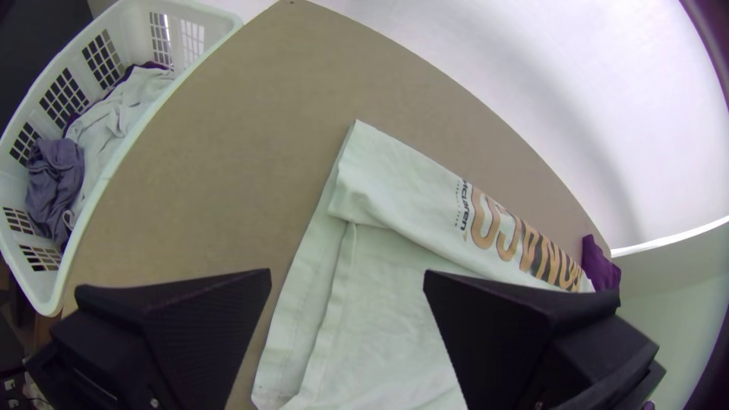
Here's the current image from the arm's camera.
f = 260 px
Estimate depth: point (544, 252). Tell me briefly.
The range from the camera to point (544, 252) is 0.351m.
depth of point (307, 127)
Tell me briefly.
The camera sees point (307, 127) at a depth of 0.302m.
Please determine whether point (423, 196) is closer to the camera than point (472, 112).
Yep.
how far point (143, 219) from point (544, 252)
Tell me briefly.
distance from point (143, 219) to point (544, 252) is roughly 0.575m
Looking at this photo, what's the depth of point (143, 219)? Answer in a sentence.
From the look of it, point (143, 219) is 0.219m from the camera.
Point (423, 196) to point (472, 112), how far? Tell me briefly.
distance from point (423, 196) to point (472, 112) is roughly 0.233m
